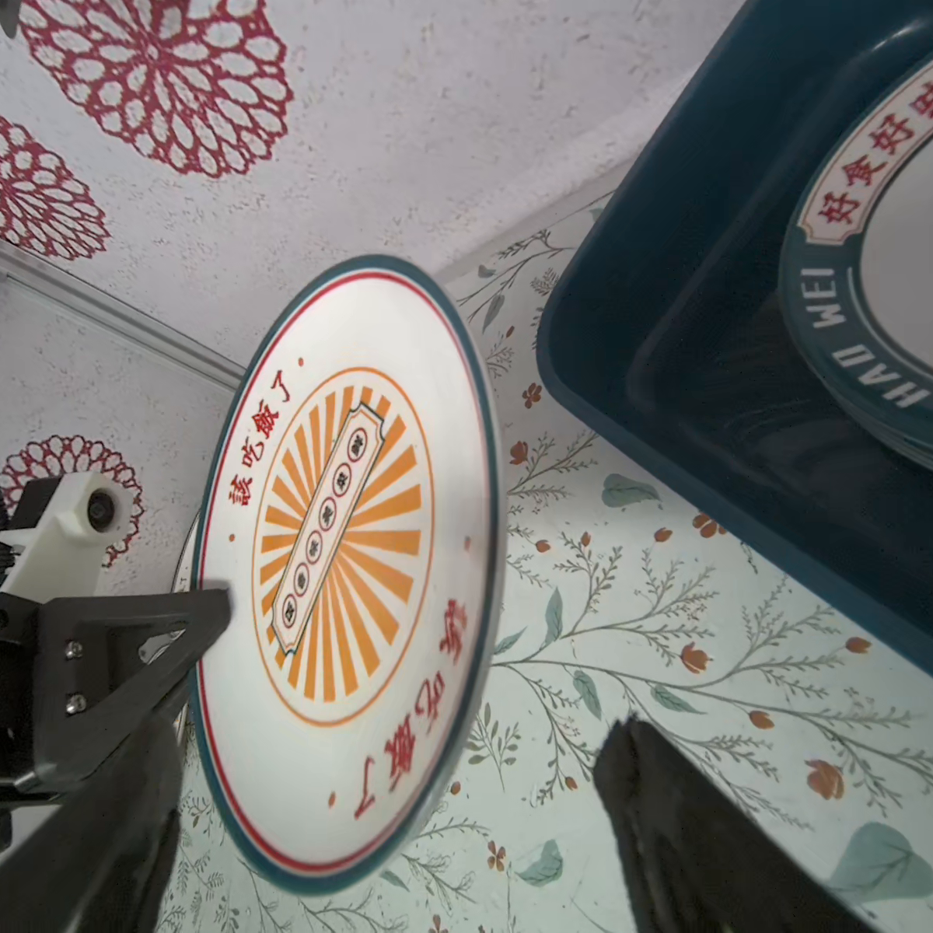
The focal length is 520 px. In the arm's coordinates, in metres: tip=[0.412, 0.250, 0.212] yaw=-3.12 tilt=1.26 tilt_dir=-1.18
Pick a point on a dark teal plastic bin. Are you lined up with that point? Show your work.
Dark teal plastic bin: pixel (670, 324)
Spot straight below the gripper: (448, 757)
Error right in the picture ≈ 0.035 m
Error up in the picture ≈ 0.204 m
Picture right, in the arm's axes = (cos(yaw), sin(yaw)) = (cos(-3.12), sin(-3.12)) = (-1.000, -0.022)
Picture up, in the arm's axes = (-sin(yaw), cos(yaw)) = (0.022, -1.000)
Move = error right · picture right + error up · picture up = 0.035 · (-1.000, -0.022) + 0.204 · (0.022, -1.000) = (-0.031, -0.205) m
New position = tip + move = (0.412, 0.250) + (-0.031, -0.205) = (0.381, 0.045) m
Distance to move = √((-0.031)² + (-0.205)²) = 0.207 m
Lined up (within 0.02 m)? 0.207 ≥ 0.02, so no
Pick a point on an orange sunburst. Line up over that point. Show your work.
Orange sunburst: pixel (347, 550)
Spot straight below the gripper: (448, 757)
Error right in the picture ≈ -0.044 m
Error up in the picture ≈ 0.060 m
Picture right, in the arm's axes = (cos(yaw), sin(yaw)) = (cos(-3.12), sin(-3.12)) = (-1.000, -0.022)
Picture up, in the arm's axes = (-sin(yaw), cos(yaw)) = (0.022, -1.000)
Move = error right · picture right + error up · picture up = -0.044 · (-1.000, -0.022) + 0.060 · (0.022, -1.000) = (0.045, -0.059) m
New position = tip + move = (0.412, 0.250) + (0.045, -0.059) = (0.457, 0.191) m
Distance to move = √(0.045² + (-0.059)²) = 0.074 m
Lined up already (within 0.02 m)? 0.074 ≥ 0.02, so no
